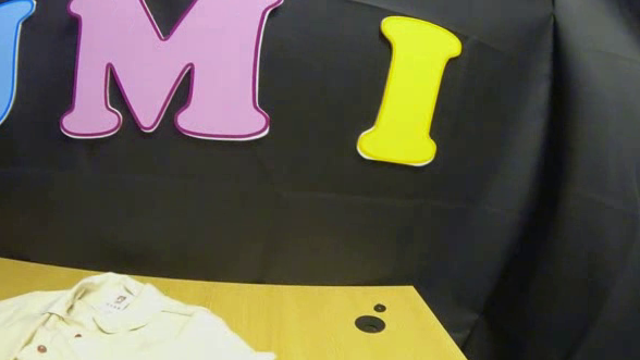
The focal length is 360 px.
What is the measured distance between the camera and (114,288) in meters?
0.559

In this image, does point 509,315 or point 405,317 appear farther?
point 509,315

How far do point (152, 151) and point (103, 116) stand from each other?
0.374 ft

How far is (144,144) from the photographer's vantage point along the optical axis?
536mm

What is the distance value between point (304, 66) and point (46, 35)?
1.558 ft

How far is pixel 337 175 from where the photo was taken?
629mm

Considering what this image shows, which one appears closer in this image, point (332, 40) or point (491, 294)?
point (332, 40)

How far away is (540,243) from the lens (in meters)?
0.696

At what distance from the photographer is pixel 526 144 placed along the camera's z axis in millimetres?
716

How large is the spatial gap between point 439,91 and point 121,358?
2.431 feet

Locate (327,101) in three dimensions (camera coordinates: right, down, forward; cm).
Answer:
(1.4, -15.3, 58.4)

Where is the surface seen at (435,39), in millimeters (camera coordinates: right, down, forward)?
(225, -314, 600)

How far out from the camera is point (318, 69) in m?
0.564

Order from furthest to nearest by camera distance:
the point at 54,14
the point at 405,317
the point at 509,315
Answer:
the point at 509,315 > the point at 405,317 > the point at 54,14

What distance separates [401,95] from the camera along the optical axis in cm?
61.1

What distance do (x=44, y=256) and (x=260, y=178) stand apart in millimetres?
529

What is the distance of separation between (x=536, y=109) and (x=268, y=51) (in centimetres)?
61.9

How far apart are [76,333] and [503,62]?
38.95 inches

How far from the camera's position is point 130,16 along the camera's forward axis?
0.448 metres

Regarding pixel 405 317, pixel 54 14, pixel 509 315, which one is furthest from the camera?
pixel 509 315

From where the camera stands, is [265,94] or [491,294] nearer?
[265,94]

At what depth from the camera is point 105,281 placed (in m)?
0.558

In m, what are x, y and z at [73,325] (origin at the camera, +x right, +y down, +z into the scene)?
(-0.388, 0.247, 0.400)
